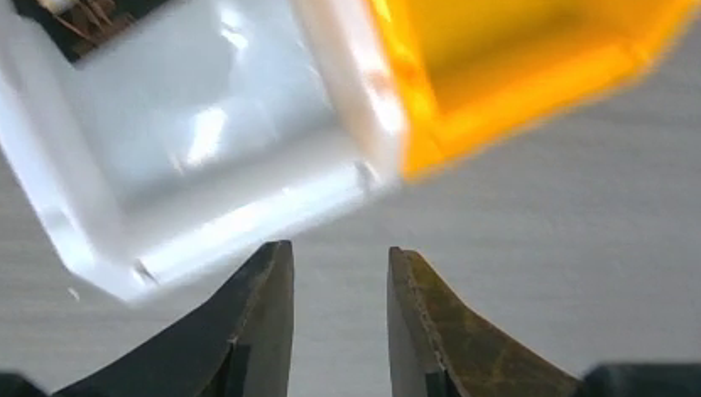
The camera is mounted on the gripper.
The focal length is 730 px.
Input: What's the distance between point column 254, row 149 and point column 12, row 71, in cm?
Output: about 11.5 centimeters
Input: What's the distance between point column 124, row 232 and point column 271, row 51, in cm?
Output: about 9.5 centimeters
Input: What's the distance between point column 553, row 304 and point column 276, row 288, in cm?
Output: about 29.5 centimeters
